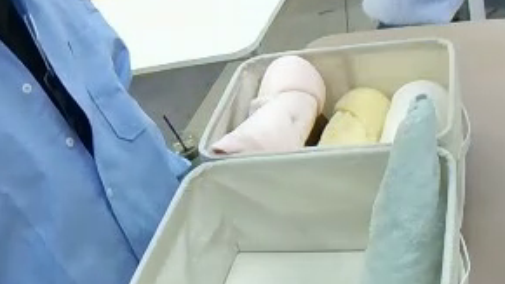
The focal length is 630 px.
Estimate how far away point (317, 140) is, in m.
0.785
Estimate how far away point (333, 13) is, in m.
3.536
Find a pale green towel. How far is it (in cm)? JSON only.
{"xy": [401, 274], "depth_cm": 53.6}
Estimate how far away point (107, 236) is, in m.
0.740
